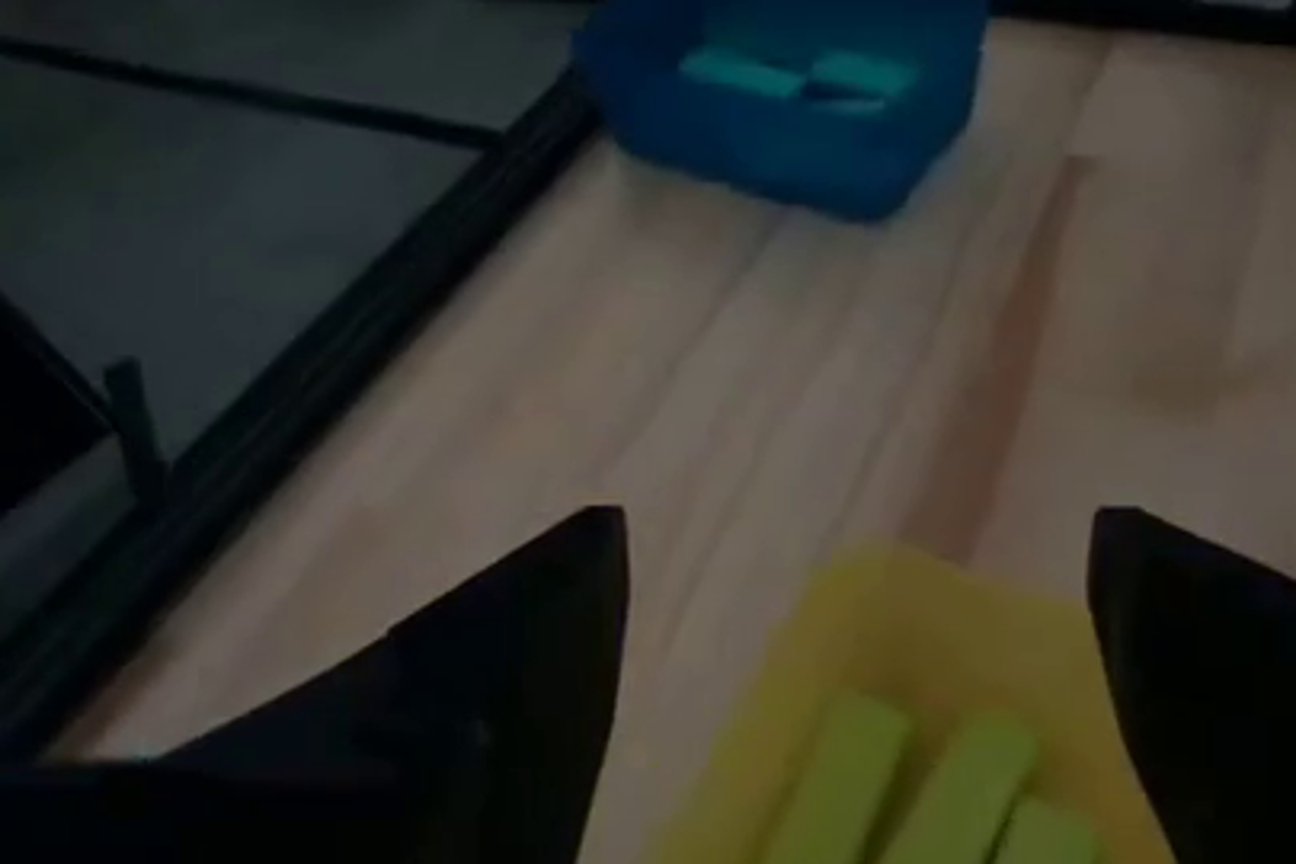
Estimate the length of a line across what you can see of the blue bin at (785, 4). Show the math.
Physical size ≈ 19.8 cm
Opposite edges: (573, 46), (969, 104)
Size in the image = √((969 − 573)² + (104 − 46)²) = 400 px
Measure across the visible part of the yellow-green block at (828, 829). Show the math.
Physical size ≈ 2.3 cm
Opposite edges: (786, 813), (864, 843)
Size in the image = √((864 − 786)² + (843 − 813)²) = 84 px
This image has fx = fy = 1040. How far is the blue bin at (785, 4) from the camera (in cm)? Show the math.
Distance from the camera = focal length × physical size ÷ size in the image = 1040 × 19.8 ÷ 400 = 51.5 cm
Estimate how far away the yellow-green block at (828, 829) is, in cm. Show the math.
Distance from the camera = focal length × physical size ÷ size in the image = 1040 × 2.3 ÷ 84 = 28.5 cm
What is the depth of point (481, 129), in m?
2.151
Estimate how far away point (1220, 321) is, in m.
0.419
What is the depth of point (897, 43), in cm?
53.1
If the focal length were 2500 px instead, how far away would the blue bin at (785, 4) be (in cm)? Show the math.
Distance from the camera = focal length × physical size ÷ size in the image = 2500 × 19.8 ÷ 400 = 123.8 cm
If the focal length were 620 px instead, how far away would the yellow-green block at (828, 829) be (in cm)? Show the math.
Distance from the camera = focal length × physical size ÷ size in the image = 620 × 2.3 ÷ 84 = 17.0 cm
